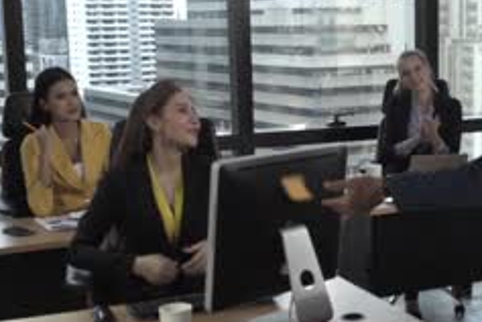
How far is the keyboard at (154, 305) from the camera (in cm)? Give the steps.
Edges: (129, 313), (204, 299)
Actual span ≈ 20.5 cm
Span in the image = √((204 - 129)² + (313 - 299)²) = 76 px
Focal length ≈ 940 px
Depth = focal length · actual span / span in the image = 940 · 20.5 / 76 = 253.6 cm
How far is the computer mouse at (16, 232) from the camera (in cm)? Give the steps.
Edges: (1, 231), (34, 231)
Actual span ≈ 12.7 cm
Span in the image = 34 - 1 = 33 px
Depth = focal length · actual span / span in the image = 940 · 12.7 / 33 = 361.8 cm
